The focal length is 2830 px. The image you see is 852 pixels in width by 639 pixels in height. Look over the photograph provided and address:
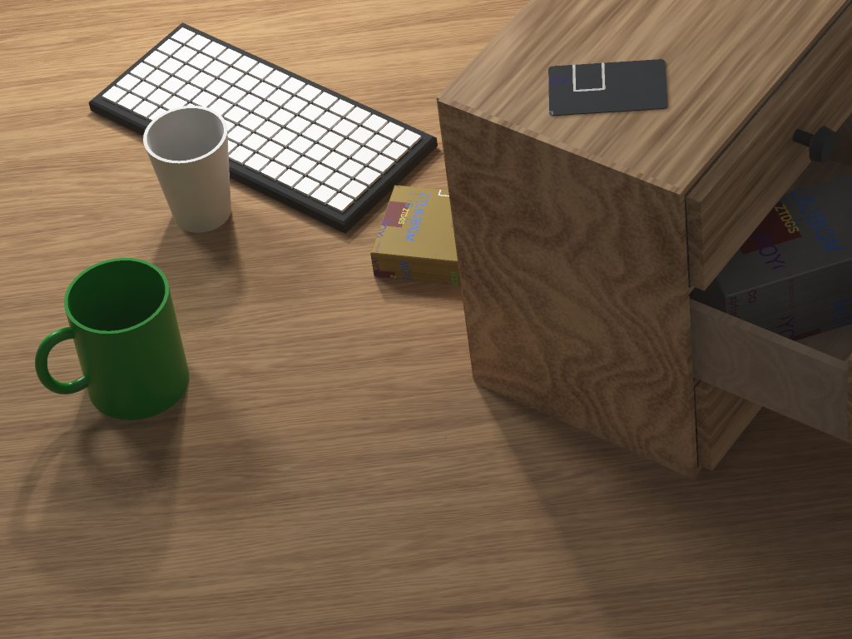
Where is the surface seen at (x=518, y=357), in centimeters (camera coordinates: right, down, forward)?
(7.3, 3.0, 223.5)

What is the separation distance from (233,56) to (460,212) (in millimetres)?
502

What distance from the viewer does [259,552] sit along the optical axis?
219.5 cm

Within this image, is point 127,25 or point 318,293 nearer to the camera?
point 318,293

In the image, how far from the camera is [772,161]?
207.2 centimetres

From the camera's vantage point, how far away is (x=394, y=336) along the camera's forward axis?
92.19 inches

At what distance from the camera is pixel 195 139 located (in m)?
2.446

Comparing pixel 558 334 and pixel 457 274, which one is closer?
pixel 558 334

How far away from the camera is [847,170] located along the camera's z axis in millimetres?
2267

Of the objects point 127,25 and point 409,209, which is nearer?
point 409,209

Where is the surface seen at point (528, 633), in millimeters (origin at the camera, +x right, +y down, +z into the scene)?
(77, 235, 2114)

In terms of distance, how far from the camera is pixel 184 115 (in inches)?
95.68

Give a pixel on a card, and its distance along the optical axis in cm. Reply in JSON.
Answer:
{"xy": [607, 87], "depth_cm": 206.8}

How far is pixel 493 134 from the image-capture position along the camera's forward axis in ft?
6.772

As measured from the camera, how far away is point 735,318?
206.8cm

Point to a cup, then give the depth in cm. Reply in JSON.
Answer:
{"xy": [191, 165], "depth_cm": 238.2}

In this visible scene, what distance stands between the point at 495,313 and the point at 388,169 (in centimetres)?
29.2

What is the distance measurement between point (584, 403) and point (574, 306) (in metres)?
0.108

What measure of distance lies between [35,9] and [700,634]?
97.9 centimetres
